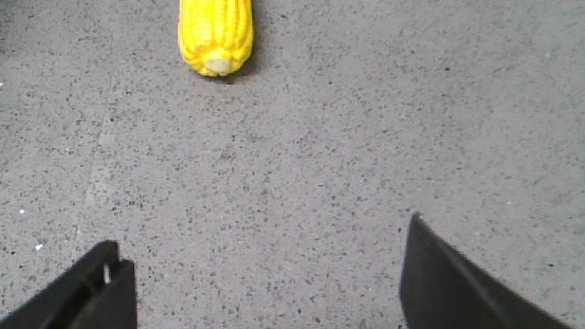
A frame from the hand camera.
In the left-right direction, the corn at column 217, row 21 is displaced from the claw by 3.0 centimetres left.
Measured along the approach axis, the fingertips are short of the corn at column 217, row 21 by 25.0 centimetres.
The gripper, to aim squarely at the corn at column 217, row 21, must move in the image up.
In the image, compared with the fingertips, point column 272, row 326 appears lower.
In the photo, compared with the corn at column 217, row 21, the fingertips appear lower.
